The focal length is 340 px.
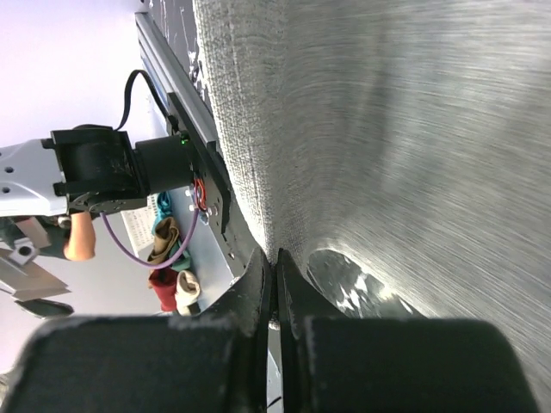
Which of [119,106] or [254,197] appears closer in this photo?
[254,197]

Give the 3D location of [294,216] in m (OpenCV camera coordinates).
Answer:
(0.007, 0.003, 0.153)

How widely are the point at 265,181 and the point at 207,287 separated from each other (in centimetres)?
52.0

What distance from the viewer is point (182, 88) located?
16.00 inches

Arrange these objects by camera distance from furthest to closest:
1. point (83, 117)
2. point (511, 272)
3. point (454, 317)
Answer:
1. point (83, 117)
2. point (454, 317)
3. point (511, 272)

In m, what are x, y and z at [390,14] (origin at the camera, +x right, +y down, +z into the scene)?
(0.039, -0.069, 0.117)

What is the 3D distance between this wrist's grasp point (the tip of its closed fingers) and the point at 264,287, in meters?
0.054

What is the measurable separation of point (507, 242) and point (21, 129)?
2.432 feet

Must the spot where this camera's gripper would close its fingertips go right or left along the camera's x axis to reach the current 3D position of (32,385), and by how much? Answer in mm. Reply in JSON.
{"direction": "left", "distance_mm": 20}

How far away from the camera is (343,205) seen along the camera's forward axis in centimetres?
16.6

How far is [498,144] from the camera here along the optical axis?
99 mm

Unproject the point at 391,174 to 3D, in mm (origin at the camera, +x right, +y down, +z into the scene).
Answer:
(46, -15, 139)

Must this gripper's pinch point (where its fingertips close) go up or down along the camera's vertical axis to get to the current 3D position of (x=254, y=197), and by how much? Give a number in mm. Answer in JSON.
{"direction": "up", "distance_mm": 24}

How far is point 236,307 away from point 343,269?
123 millimetres

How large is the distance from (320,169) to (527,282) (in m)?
0.088

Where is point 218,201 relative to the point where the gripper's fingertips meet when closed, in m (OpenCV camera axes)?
(-0.063, -0.028, 0.213)

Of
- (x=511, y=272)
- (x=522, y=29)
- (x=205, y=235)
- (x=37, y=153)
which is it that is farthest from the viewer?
(x=205, y=235)

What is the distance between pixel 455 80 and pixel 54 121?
0.704 m

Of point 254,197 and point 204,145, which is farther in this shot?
point 204,145

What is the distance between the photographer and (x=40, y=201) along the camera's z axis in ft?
1.026

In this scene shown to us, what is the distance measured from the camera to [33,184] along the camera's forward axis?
30.6cm

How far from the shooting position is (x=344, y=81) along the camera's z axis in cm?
13.8

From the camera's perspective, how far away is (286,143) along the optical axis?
139 mm

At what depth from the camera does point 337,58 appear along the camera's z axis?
13.5 centimetres

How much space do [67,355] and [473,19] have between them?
119mm

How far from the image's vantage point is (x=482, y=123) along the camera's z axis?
10.1 cm

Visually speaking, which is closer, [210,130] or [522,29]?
[522,29]
